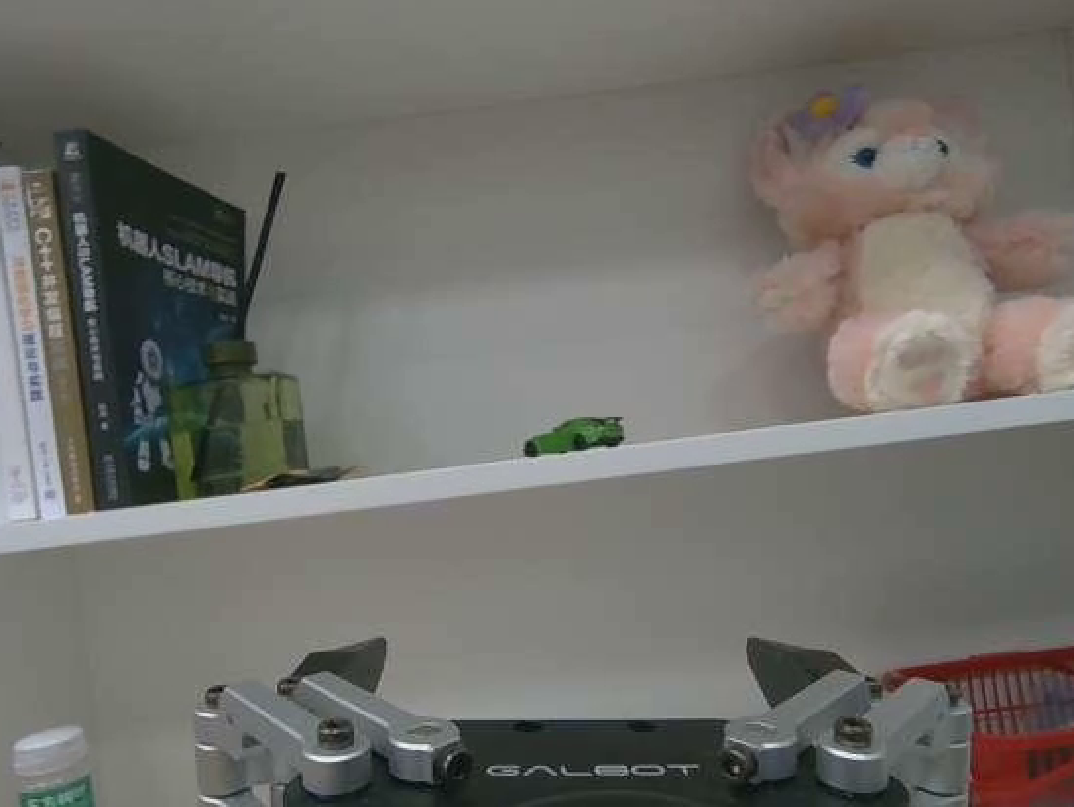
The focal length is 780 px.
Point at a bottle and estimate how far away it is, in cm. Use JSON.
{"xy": [238, 435], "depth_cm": 58.1}
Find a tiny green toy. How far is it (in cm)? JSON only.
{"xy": [579, 434], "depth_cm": 55.1}
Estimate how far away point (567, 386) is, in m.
0.703
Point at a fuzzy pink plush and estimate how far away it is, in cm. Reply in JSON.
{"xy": [899, 266], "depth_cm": 57.0}
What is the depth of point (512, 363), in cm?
70.4
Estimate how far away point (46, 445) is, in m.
0.520
